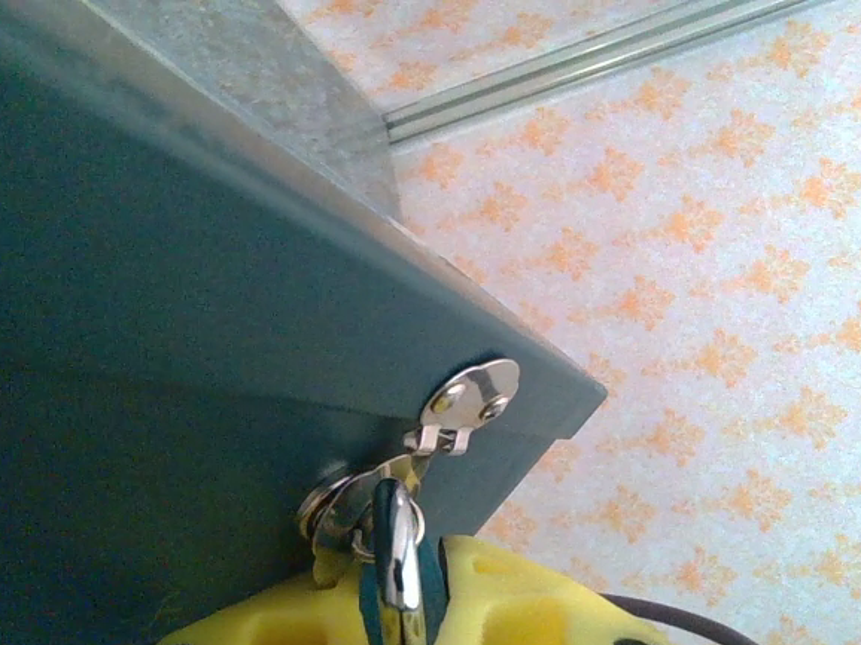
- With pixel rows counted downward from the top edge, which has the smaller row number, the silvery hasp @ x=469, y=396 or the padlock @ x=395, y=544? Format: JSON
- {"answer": "the silvery hasp"}
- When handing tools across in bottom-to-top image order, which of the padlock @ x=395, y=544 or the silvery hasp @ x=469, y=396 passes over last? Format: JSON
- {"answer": "the silvery hasp"}
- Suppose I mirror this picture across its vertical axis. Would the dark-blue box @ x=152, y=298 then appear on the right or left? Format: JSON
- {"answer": "right"}
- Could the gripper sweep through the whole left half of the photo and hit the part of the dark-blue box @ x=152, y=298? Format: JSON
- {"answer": "yes"}
